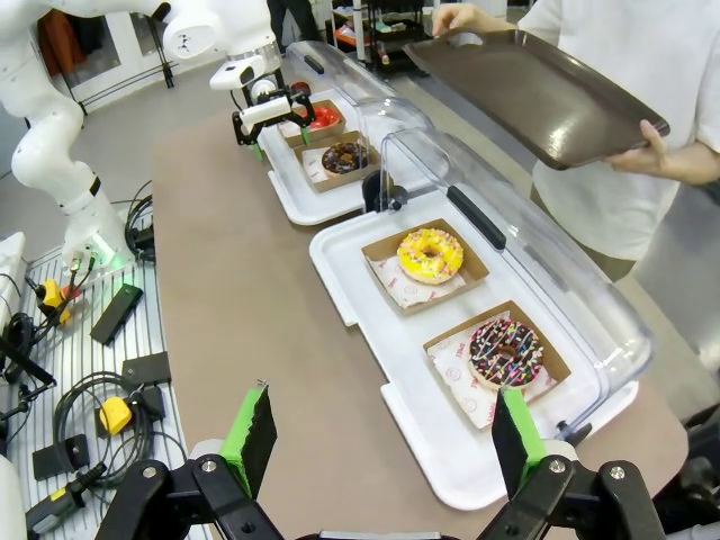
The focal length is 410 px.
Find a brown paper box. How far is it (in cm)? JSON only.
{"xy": [474, 270], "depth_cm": 57.0}
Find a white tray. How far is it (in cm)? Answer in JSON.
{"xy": [453, 452], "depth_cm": 42.9}
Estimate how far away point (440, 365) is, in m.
0.496
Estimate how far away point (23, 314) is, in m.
0.749
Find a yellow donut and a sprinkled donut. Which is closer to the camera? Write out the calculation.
Yellow donut: at (429, 253), depth ≈ 59.3 cm
Sprinkled donut: at (506, 351), depth ≈ 46.4 cm
Compare the depths: 46.4 < 59.3
Answer: sprinkled donut
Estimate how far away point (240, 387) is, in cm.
50.3
